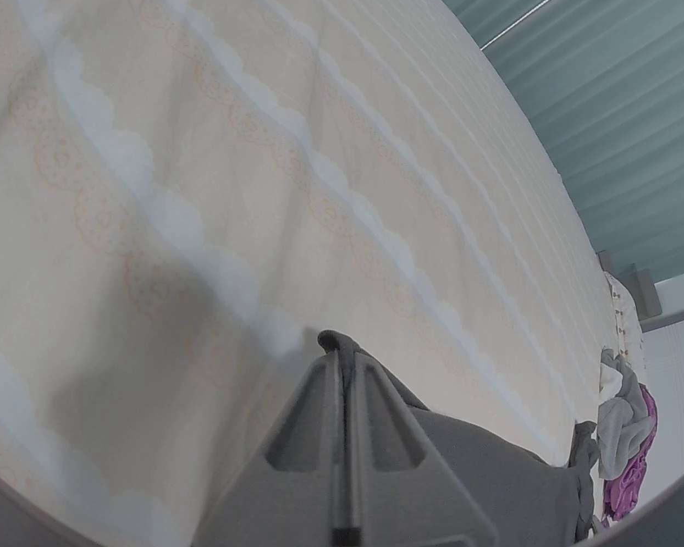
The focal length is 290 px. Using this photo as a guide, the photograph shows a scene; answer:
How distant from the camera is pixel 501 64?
0.95 meters

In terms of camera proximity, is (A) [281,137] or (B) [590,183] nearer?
(A) [281,137]

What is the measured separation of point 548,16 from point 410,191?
1.39 metres

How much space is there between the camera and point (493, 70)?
2.324 feet

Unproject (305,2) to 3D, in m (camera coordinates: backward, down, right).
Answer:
(-0.169, -0.222, -0.032)

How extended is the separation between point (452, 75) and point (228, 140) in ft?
1.31

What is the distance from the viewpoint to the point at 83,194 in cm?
7.0

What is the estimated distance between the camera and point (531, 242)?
1.090ft

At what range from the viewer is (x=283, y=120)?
12.8cm

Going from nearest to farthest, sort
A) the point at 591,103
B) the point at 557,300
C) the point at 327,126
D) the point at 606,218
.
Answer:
the point at 327,126 → the point at 557,300 → the point at 591,103 → the point at 606,218

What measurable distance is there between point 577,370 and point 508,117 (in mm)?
540

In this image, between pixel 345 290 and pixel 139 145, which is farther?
pixel 345 290

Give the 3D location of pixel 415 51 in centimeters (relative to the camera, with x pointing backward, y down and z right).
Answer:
(-28.0, -27.3, 9.4)

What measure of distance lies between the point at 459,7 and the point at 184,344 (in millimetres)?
1530

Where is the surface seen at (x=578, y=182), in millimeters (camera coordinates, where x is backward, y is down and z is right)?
(-1147, -410, 1226)

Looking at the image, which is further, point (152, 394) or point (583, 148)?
point (583, 148)

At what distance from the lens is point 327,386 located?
8.0 centimetres

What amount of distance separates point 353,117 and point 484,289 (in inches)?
6.37

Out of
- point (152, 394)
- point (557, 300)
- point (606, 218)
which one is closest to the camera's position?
point (152, 394)

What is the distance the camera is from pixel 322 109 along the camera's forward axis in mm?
147

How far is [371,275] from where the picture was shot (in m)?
0.14

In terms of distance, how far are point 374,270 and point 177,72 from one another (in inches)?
5.23

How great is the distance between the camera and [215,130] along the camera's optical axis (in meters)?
0.10
